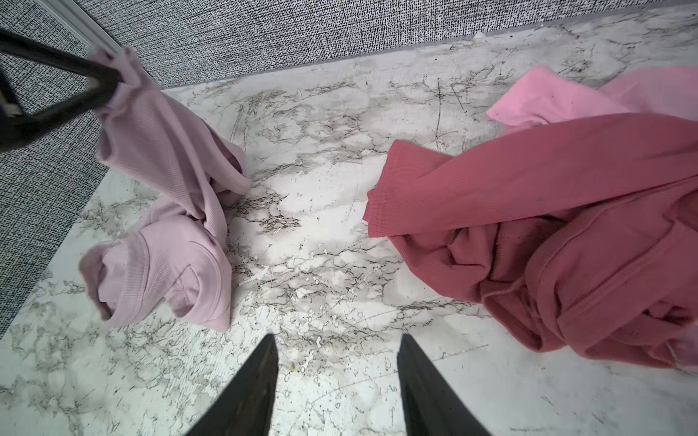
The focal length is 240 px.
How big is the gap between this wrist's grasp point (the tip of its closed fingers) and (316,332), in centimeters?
19.9

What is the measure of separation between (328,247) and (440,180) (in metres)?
0.152

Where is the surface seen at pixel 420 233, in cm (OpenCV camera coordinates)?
(8.4, 2.3, 25.2)

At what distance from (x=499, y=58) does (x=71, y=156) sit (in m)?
0.884

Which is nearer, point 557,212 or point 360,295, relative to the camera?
point 557,212

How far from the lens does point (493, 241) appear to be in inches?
8.85

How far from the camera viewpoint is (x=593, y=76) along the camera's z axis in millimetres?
294

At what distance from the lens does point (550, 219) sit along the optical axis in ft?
0.654

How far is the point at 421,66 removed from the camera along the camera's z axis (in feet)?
1.280

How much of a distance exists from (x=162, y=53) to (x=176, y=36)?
8.2 centimetres

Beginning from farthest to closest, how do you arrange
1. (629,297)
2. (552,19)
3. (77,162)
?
1. (77,162)
2. (552,19)
3. (629,297)

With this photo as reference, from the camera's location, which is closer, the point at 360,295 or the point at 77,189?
the point at 360,295

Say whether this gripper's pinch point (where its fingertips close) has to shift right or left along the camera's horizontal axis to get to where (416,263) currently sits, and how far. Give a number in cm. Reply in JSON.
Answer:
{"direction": "right", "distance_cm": 7.4}

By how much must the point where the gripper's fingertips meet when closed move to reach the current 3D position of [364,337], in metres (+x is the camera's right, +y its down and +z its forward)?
(0.028, 0.076, 0.163)

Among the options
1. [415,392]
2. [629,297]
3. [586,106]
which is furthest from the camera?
[586,106]

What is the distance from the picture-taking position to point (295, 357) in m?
0.271

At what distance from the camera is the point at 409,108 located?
36.4 cm

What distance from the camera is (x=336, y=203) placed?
33.6 cm

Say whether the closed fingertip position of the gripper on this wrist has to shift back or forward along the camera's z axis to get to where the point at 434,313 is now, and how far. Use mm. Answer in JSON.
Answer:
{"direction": "forward", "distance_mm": 152}

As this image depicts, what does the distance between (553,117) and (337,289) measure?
272 millimetres

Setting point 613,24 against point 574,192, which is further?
point 613,24

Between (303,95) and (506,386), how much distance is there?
0.473 metres

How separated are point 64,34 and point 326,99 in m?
0.628

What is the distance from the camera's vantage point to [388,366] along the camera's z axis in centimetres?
24.0

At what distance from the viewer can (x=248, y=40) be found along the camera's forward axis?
523 mm

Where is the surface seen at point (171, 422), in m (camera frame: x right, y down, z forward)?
(-0.196, 0.233, 0.286)

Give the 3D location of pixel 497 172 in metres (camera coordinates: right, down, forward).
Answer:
(0.152, -0.033, 0.233)
